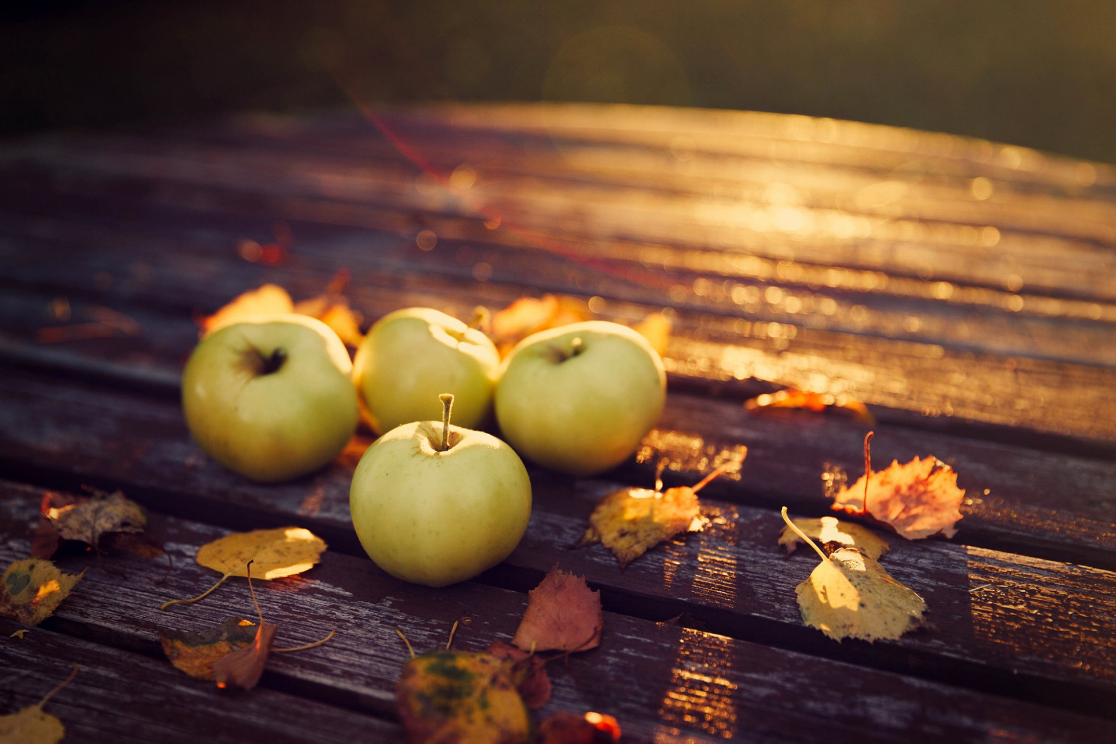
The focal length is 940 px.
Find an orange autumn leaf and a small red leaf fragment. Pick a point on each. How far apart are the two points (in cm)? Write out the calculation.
Orange autumn leaf: pixel (809, 403), depth: about 47.8 cm
Small red leaf fragment: pixel (560, 616), depth: about 34.5 cm
Offset across the image: about 14.6 cm
Depth offset = 47.8 - 34.5 = 13.3 cm
Straight-line distance = sqrt(offset across the image^2 + depth offset^2) = sqrt(14.6^2 + 13.3^2) = 19.7 cm
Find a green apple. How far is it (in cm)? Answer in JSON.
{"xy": [439, 501], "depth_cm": 34.5}
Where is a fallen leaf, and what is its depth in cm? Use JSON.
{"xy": [260, 554], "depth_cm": 37.5}
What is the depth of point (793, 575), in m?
0.369
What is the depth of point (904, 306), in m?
0.586
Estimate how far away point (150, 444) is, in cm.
44.7
